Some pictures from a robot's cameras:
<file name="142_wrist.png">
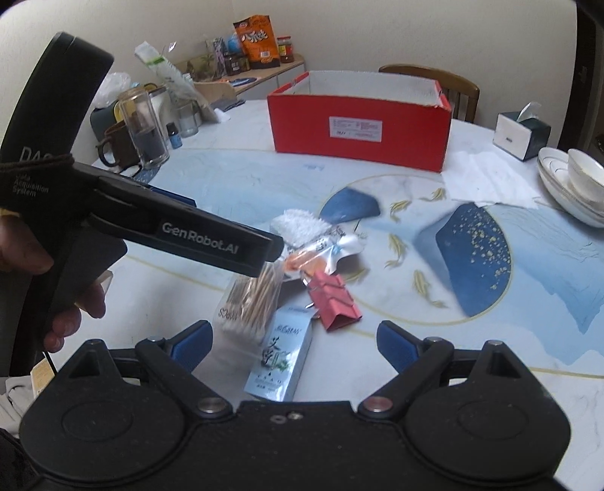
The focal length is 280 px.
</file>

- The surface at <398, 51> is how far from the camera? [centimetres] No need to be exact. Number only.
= 92
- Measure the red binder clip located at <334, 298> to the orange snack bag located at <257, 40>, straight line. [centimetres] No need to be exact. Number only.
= 120
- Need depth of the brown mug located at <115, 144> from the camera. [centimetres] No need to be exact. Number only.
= 50
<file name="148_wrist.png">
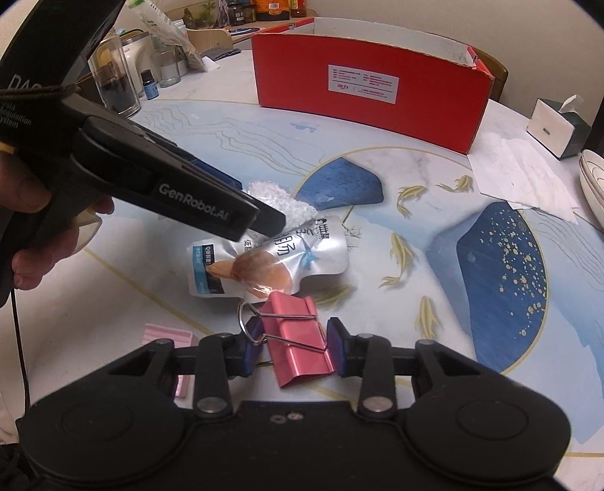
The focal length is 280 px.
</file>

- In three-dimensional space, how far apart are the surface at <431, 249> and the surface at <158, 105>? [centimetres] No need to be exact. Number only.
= 48
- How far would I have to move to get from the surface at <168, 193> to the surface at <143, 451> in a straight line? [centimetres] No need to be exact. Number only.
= 9
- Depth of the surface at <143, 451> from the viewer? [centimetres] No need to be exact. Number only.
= 4
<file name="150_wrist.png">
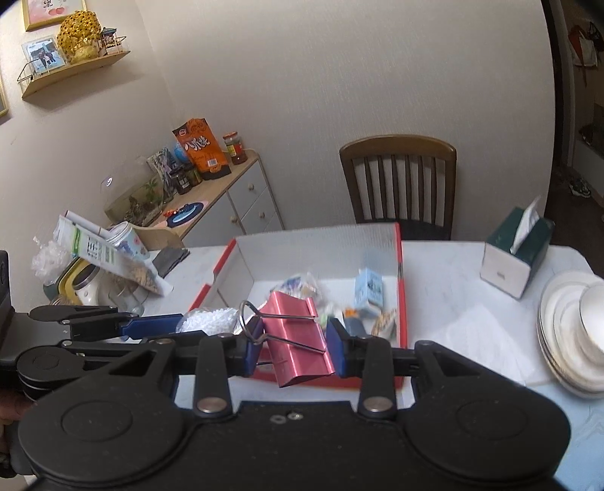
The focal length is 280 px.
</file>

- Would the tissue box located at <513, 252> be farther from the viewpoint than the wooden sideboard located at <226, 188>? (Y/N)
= N.
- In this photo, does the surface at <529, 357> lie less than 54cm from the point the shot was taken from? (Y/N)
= Y.
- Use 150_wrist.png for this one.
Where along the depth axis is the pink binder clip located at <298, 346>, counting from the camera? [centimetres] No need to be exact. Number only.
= 13
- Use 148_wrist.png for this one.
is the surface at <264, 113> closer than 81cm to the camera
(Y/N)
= Y.
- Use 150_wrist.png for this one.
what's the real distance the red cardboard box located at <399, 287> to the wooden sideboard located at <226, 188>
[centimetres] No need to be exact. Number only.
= 79
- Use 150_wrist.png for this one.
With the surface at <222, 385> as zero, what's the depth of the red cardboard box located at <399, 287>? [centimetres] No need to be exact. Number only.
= 24
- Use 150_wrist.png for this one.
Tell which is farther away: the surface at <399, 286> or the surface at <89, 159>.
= surface at <89, 159>
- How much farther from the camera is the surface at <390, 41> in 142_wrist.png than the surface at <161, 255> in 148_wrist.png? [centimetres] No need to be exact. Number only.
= 69
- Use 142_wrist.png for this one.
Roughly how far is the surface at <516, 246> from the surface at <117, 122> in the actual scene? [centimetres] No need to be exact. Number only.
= 79
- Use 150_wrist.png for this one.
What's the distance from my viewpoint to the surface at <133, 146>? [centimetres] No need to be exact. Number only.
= 90
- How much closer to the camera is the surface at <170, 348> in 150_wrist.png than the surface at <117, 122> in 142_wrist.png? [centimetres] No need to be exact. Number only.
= 42
